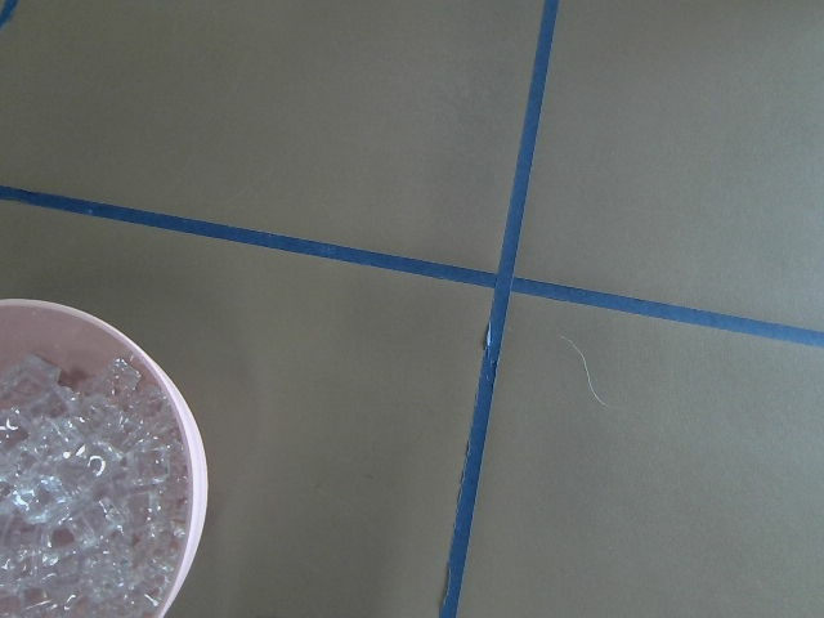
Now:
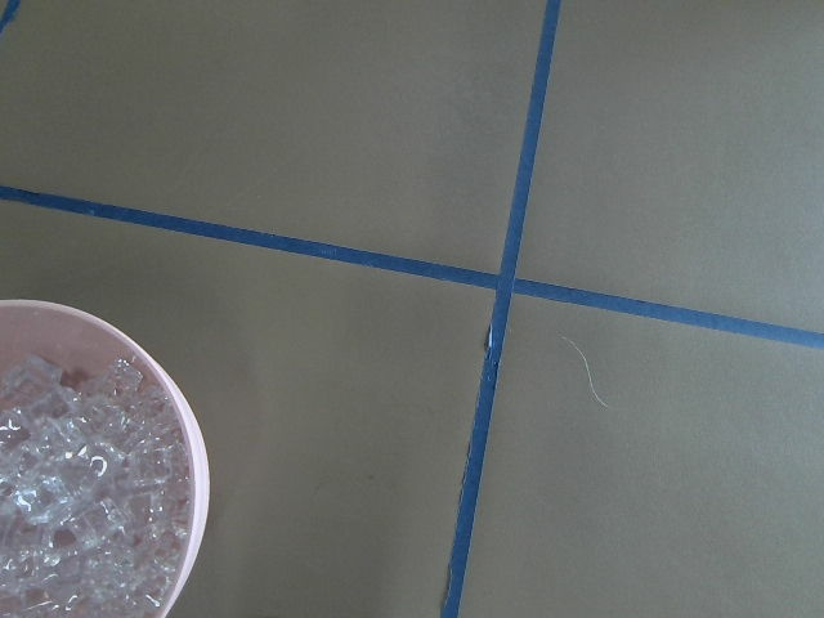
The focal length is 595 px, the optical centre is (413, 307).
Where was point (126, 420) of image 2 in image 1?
[124, 419]
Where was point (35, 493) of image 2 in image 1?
[33, 493]
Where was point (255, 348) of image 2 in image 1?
[254, 347]
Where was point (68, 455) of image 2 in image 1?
[66, 454]
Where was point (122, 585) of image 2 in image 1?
[121, 584]
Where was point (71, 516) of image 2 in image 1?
[69, 516]
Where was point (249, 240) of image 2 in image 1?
[247, 239]
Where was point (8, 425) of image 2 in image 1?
[6, 425]
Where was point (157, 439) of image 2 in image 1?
[155, 439]
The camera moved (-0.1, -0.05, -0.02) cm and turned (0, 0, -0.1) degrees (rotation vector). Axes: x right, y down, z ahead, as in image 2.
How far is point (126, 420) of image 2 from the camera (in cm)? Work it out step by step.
Match in image 1: (124, 419)
Lens distortion: small
Corrected for the turn = (124, 419) rotated by (0, 0, 0.1) degrees = (124, 418)
Shift in x = 124 − 126 = -2 px, too small to triangulate
Estimated depth ≈ 34.1 cm
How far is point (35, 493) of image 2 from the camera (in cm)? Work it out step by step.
Match in image 1: (33, 493)
Lens distortion: small
Corrected for the turn = (33, 493) rotated by (0, 0, 0.1) degrees = (33, 492)
Shift in x = 33 − 35 = -2 px, too small to triangulate
Estimated depth ≈ 32.7 cm
